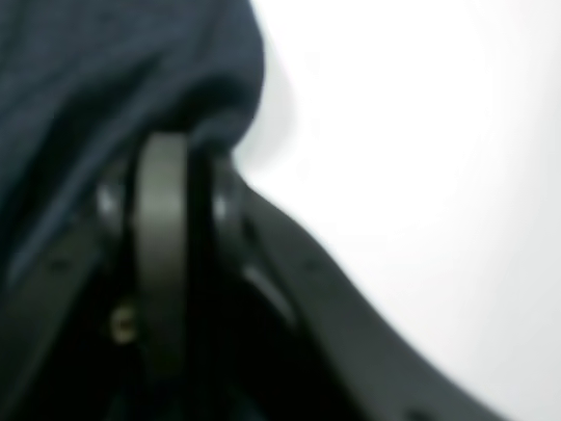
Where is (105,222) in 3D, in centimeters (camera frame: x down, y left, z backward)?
(0.2, 2.9, -9.0)

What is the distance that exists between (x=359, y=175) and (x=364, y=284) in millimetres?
21

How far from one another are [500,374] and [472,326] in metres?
0.01

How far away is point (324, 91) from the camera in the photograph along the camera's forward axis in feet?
0.38

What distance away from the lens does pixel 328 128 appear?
115 mm

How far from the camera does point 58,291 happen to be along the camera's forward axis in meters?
0.07

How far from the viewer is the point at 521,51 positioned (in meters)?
0.12

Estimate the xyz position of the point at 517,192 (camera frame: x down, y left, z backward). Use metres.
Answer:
(-0.003, -0.046, -0.121)

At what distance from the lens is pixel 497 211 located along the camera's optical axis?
12.0 cm

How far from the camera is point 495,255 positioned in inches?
4.67

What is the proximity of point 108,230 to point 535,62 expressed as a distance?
3.62 inches

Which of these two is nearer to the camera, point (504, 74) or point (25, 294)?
point (25, 294)

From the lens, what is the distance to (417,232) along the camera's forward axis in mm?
116

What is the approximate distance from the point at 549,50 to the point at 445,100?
24mm

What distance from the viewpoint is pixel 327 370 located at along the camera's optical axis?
0.219 feet

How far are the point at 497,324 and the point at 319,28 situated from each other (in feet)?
0.22

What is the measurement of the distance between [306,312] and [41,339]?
3.4 centimetres

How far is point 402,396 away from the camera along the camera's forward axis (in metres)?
0.06

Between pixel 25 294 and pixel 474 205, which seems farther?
pixel 474 205

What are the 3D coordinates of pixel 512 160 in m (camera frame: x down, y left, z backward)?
(-0.010, -0.045, -0.122)

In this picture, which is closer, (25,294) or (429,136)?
(25,294)
